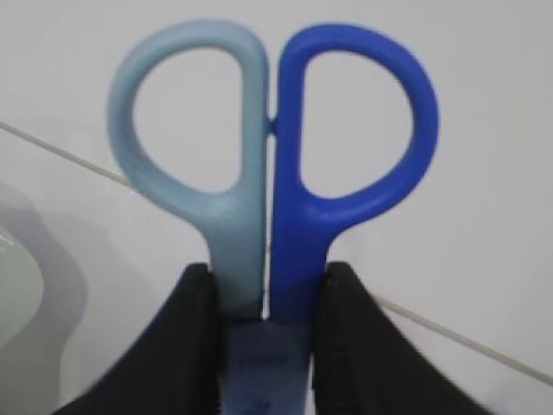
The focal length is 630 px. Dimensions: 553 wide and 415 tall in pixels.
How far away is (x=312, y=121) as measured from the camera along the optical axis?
40.4 cm

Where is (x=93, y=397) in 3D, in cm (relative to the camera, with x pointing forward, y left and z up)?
(7.8, 2.2, -2.2)

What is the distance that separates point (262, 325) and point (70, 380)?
0.641 ft

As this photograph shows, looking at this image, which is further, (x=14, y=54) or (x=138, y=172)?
(x=14, y=54)

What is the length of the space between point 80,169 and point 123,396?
305 mm

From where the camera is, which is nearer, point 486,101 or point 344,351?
point 344,351

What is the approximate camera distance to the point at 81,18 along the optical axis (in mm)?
466

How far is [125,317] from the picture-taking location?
0.305 meters

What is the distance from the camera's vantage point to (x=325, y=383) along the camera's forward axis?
0.107m

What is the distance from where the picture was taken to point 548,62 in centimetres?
46.3

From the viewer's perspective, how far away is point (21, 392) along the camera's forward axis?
279mm

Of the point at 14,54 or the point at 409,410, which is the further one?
the point at 14,54

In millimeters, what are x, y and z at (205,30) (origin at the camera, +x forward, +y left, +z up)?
(93, 11, 27)

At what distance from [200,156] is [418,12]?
237mm

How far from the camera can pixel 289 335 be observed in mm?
118

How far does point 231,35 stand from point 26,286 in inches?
7.66

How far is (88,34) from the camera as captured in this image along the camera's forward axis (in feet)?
1.485

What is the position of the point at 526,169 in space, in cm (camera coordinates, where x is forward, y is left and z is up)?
(38.6, -15.1, 2.3)

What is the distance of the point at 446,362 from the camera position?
299 millimetres

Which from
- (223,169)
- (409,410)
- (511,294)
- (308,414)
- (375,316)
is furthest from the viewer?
(223,169)

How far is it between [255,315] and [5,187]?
0.281 meters

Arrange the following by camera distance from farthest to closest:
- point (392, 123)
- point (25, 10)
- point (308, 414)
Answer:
point (25, 10) → point (392, 123) → point (308, 414)

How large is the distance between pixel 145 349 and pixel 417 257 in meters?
0.266
